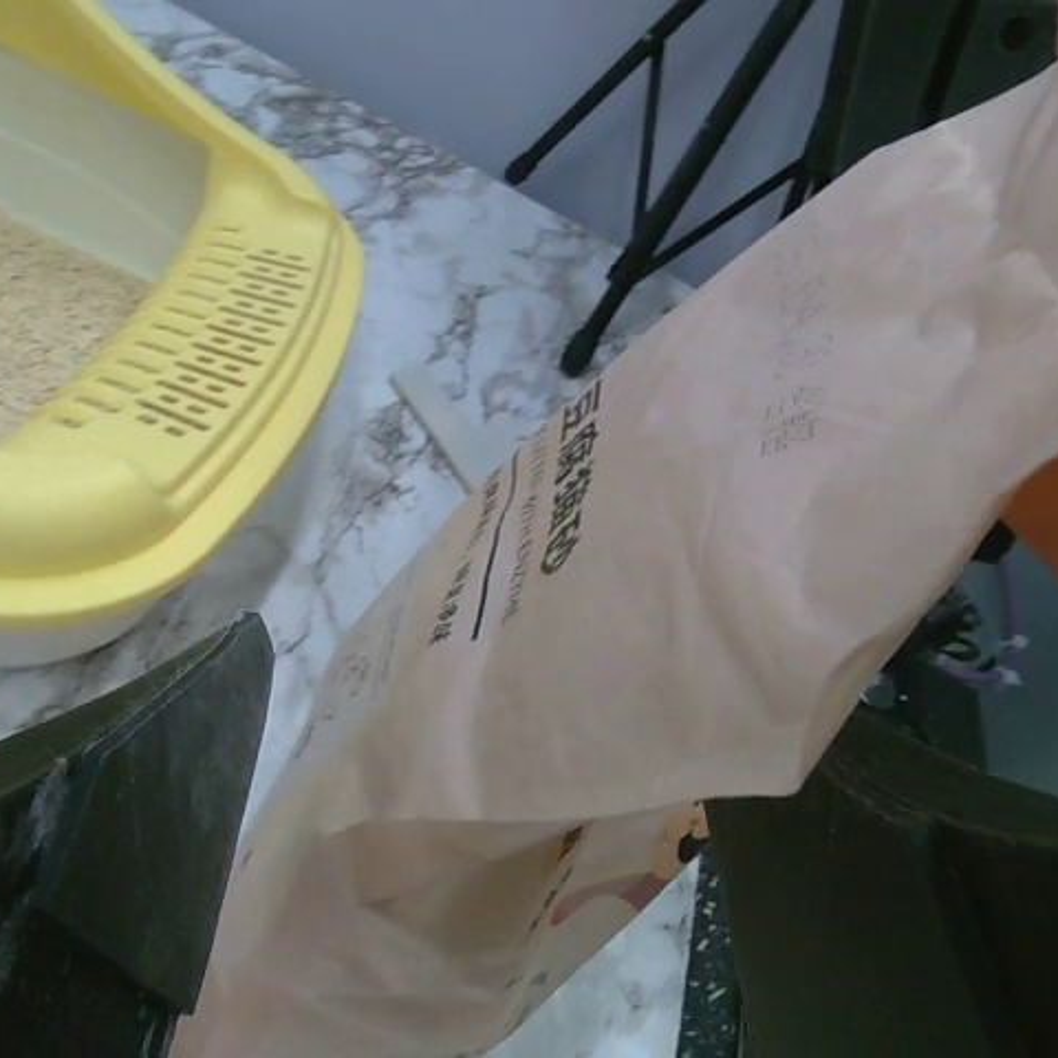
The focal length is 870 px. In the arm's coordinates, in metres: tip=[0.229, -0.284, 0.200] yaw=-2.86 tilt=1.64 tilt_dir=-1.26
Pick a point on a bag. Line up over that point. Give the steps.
Bag: pixel (997, 303)
Going straight down, the gripper lands at: (287, 971)
Gap right in the picture ≈ 0.027 m
Gap up in the picture ≈ -0.011 m (measured parallel to the ground, though from here the point appears above the landing spot)
Picture right, in the arm's axes = (cos(yaw), sin(yaw)) = (cos(-2.86), sin(-2.86)) = (-0.961, -0.278)
Picture up, in the arm's axes = (-sin(yaw), cos(yaw)) = (0.278, -0.961)
Move = gap right × picture right + gap up × picture up = 0.027 × (-0.961, -0.278) + (-0.011) × (0.278, -0.961) = (-0.029, 0.003) m
New position = tip + move = (0.229, -0.284) + (-0.029, 0.003) = (0.200, -0.281) m
Length of the move = √((-0.029)² + 0.003²) = 0.029 m
Lined up to begin with (within 0.02 m)? 0.029 ≥ 0.02, so no
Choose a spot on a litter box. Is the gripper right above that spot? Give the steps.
Litter box: pixel (27, 549)
Going straight down, the gripper lands at: (287, 971)
Gap right in the picture ≈ -0.099 m
Gap up in the picture ≈ 0.066 m
Picture right, in the arm's axes = (cos(yaw), sin(yaw)) = (cos(-2.86), sin(-2.86)) = (-0.961, -0.278)
Picture up, in the arm's axes = (-sin(yaw), cos(yaw)) = (0.278, -0.961)
Move = gap right × picture right + gap up × picture up = -0.099 × (-0.961, -0.278) + 0.066 × (0.278, -0.961) = (0.113, -0.036) m
New position = tip + move = (0.229, -0.284) + (0.113, -0.036) = (0.342, -0.320) m
Length of the move = √(0.113² + (-0.036)²) = 0.119 m
Lined up (within 0.02 m)? 0.119 ≥ 0.02, so no
